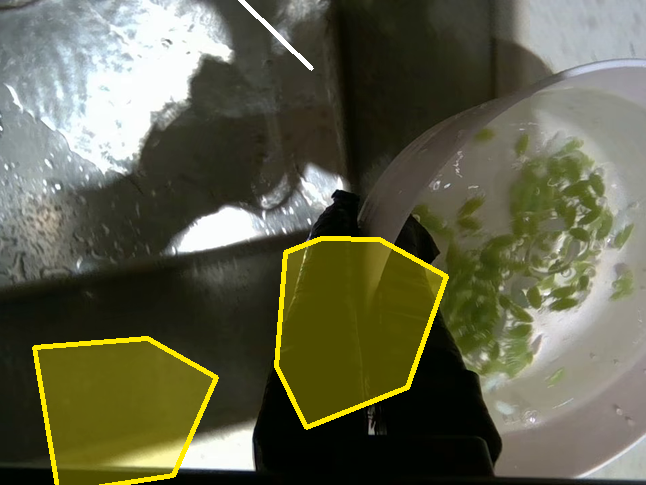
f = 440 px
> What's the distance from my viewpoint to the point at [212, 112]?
It's 18.6 cm away.
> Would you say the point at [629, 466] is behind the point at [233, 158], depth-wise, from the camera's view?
yep
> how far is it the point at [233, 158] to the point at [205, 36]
I'd say 5.0 cm.
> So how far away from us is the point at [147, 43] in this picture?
Close to 17.7 cm.
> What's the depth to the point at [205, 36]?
Close to 17.4 cm.
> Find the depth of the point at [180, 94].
Around 18.0 cm.
